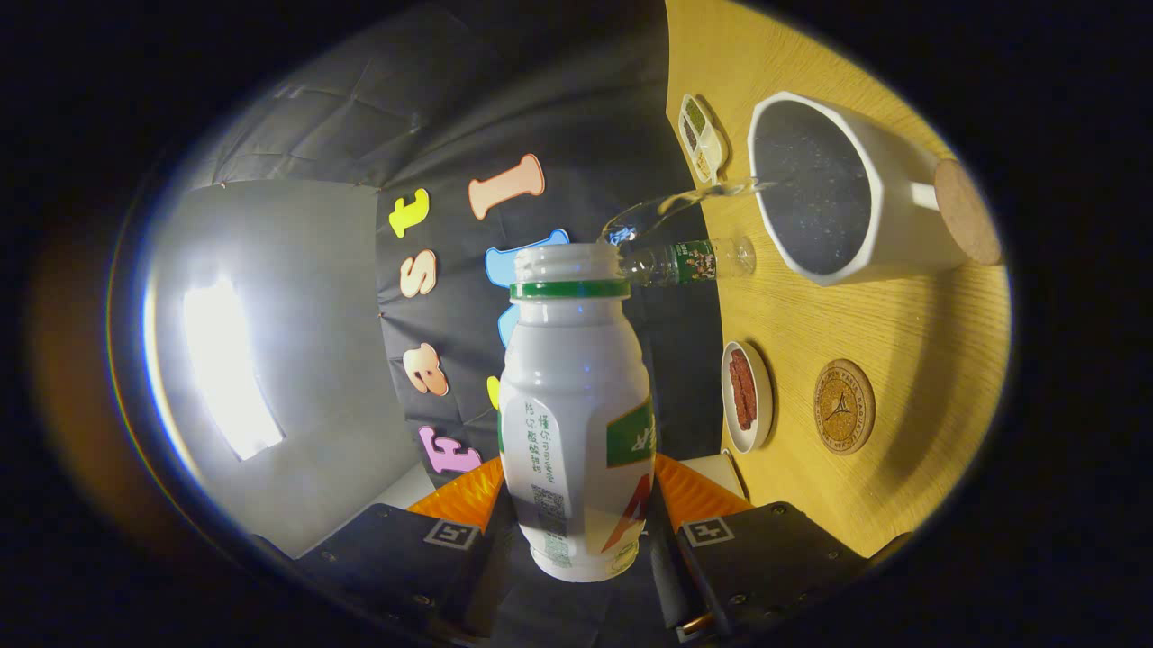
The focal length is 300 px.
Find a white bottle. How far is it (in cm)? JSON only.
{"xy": [578, 426], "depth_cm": 8.0}
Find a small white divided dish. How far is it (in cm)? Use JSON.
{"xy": [746, 437], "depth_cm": 38.5}
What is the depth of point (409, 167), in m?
0.780
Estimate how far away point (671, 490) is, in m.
0.093
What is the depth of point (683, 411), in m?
0.777
